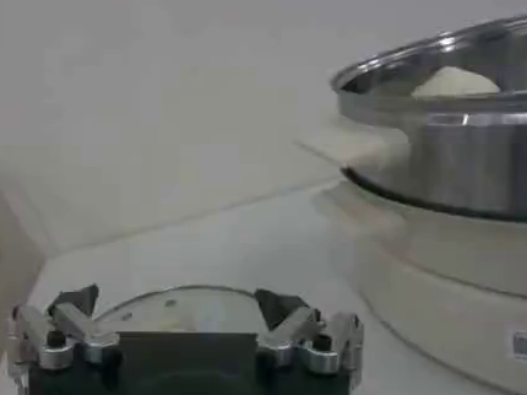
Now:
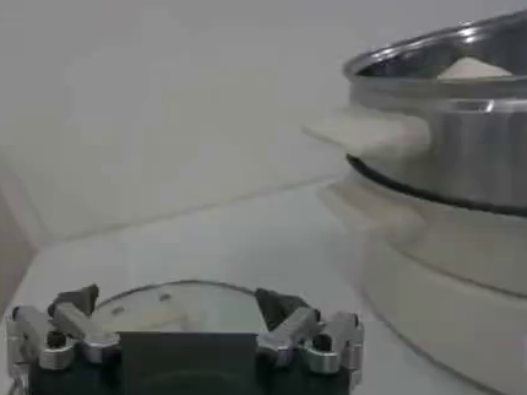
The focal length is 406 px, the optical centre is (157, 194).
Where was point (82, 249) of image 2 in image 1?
[89, 258]
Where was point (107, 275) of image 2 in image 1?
[113, 281]
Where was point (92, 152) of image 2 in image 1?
[96, 164]
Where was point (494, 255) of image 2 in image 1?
[474, 255]
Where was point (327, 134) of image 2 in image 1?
[317, 147]
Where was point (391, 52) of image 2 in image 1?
[377, 62]
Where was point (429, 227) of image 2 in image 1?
[414, 230]
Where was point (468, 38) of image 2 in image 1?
[448, 47]
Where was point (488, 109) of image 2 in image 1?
[464, 123]
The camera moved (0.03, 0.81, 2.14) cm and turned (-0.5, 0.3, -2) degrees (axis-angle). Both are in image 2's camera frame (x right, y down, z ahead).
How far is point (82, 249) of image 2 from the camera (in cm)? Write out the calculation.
In image 1: (89, 258)
Lens distortion: small
With the camera's turn undone = (89, 258) rotated by (0.5, -0.3, 2) degrees = (85, 252)
Parallax in x = 85 - 82 = 3 px, too small to triangulate
Estimated depth ≈ 65.7 cm
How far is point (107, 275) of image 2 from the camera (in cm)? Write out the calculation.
In image 1: (113, 281)
Lens distortion: small
With the camera's turn undone = (113, 281) rotated by (0.5, -0.3, 2) degrees = (108, 276)
Parallax in x = 108 - 107 = 1 px, too small to triangulate
Estimated depth ≈ 56.2 cm
